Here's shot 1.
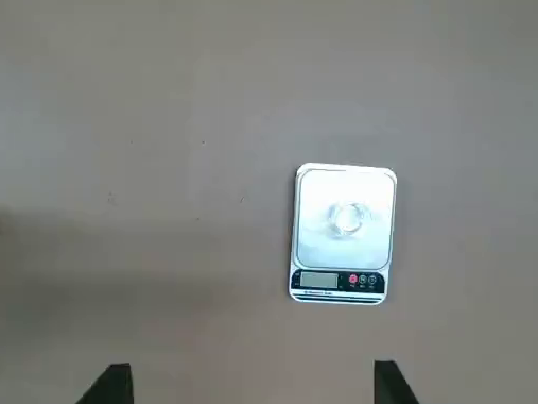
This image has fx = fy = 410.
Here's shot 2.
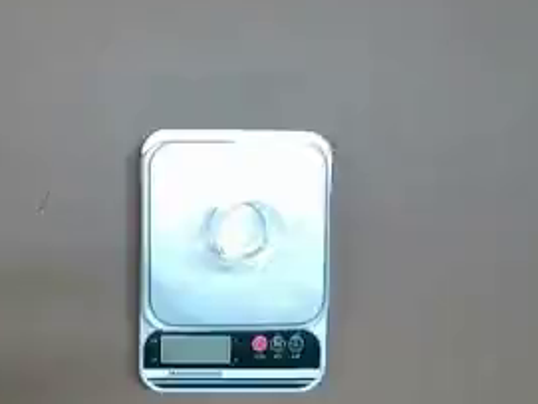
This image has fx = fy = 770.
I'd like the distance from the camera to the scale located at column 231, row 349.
59.6 centimetres
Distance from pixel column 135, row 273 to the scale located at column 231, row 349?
9.5 centimetres
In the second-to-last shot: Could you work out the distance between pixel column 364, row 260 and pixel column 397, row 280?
7.4 centimetres
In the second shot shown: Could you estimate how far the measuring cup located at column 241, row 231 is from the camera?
58.2 centimetres
